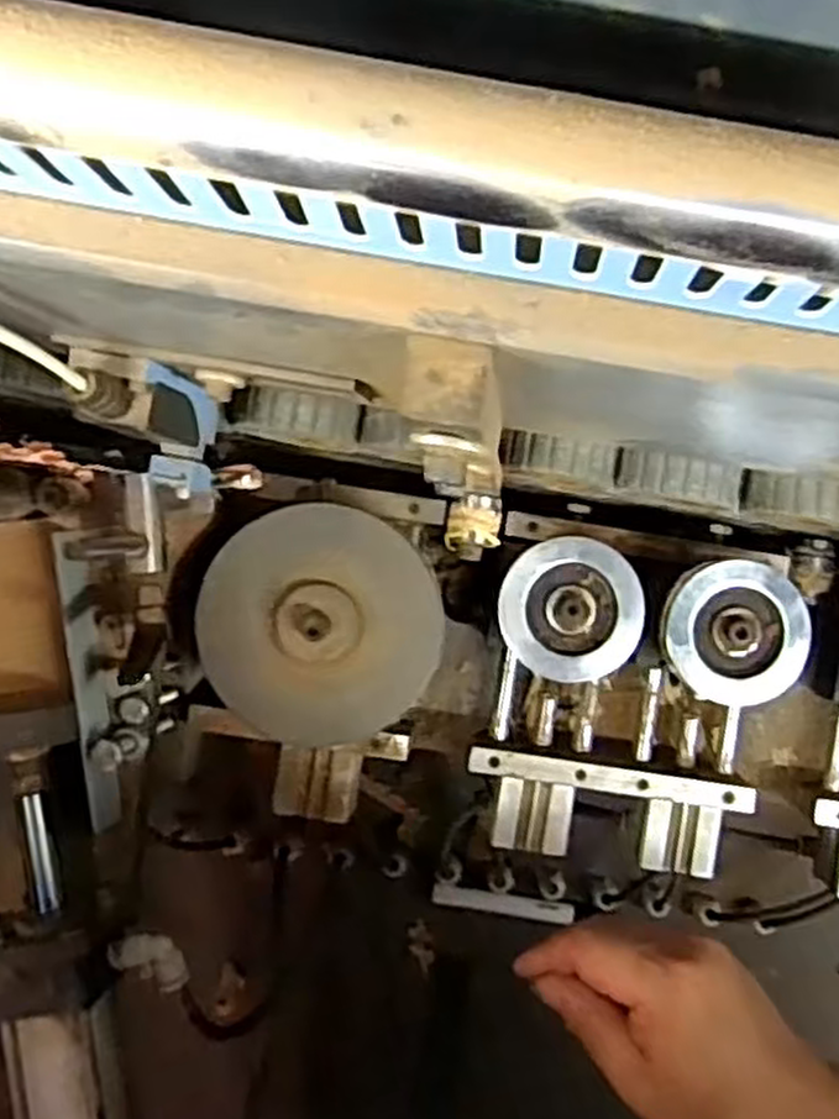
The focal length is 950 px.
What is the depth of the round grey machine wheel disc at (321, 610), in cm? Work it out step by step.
Opposite edges: (193, 624), (447, 624)
Actual size ≈ 12.9 cm
Size in pixels = 447 − 193 = 254 px
Depth = focal length × actual size ÷ size in pixels = 950 × 12.9 ÷ 254 = 48.2 cm
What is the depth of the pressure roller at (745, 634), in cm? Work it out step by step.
Opposite edges: (659, 634), (812, 634)
Actual size ≈ 7.8 cm
Size in pixels = 812 − 659 = 153 px
Depth = focal length × actual size ÷ size in pixels = 950 × 7.8 ÷ 153 = 48.4 cm
